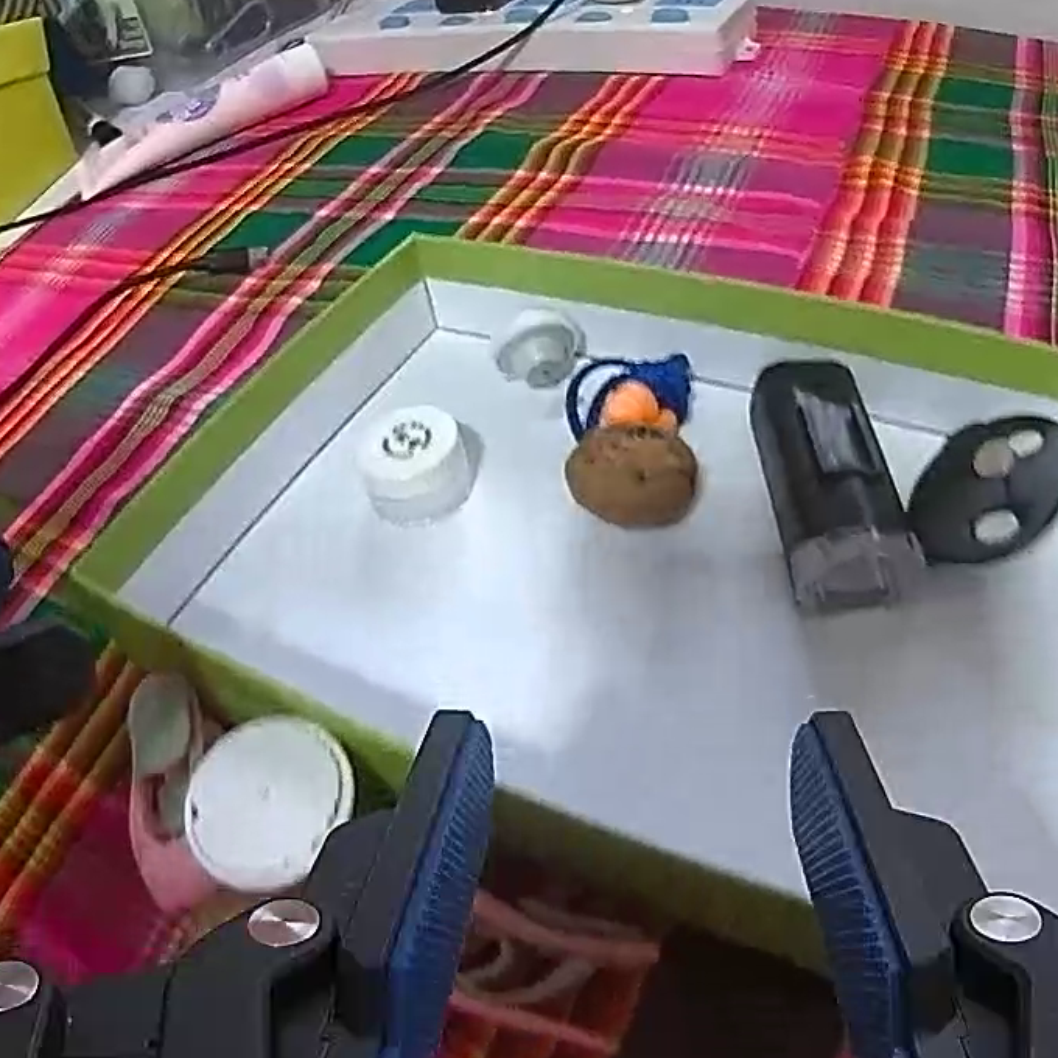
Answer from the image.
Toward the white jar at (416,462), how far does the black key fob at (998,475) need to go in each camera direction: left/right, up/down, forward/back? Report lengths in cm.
13.2cm to the left / 0.4cm up / 2.9cm forward
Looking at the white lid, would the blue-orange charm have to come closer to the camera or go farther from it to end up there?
Closer
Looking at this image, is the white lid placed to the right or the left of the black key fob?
Left
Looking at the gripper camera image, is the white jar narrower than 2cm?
No
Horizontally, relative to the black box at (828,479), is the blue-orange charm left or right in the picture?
Left
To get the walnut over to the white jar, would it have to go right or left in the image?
Left
